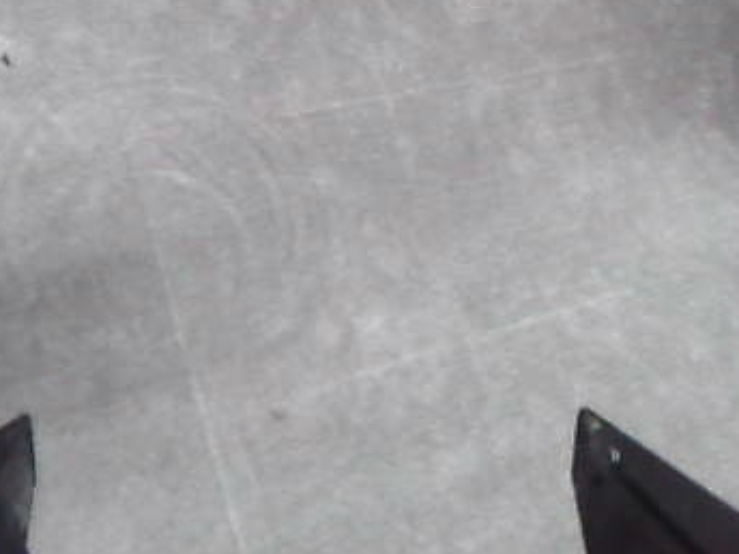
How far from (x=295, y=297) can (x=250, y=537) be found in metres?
0.066

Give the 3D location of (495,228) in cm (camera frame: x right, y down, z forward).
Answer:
(4.0, -1.6, 31.5)

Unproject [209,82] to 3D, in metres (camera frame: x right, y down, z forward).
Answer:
(-0.047, -0.058, 0.284)

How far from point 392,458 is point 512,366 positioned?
0.165 ft

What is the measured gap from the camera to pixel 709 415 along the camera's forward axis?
332mm

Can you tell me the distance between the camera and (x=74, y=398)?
0.248m

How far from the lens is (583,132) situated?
0.339 meters

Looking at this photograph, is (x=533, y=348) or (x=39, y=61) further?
(x=533, y=348)

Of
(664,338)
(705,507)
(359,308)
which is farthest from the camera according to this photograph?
(664,338)

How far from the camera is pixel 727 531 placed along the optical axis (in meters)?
0.101

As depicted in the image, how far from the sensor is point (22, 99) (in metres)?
0.259

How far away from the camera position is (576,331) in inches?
12.53

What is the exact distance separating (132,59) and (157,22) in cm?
1.5

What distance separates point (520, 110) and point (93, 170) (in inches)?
5.75

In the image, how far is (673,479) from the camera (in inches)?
4.46

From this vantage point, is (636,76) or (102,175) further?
(636,76)

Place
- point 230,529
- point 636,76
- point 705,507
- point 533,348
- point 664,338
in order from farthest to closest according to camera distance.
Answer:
point 636,76 > point 664,338 > point 533,348 > point 230,529 > point 705,507

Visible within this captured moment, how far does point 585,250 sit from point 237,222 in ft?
0.393

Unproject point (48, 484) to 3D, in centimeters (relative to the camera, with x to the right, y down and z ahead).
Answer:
(-7.9, 5.1, 24.1)

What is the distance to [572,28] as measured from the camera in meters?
0.348

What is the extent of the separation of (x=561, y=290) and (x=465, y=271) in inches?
1.38

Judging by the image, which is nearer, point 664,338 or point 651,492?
point 651,492

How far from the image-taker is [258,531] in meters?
0.261
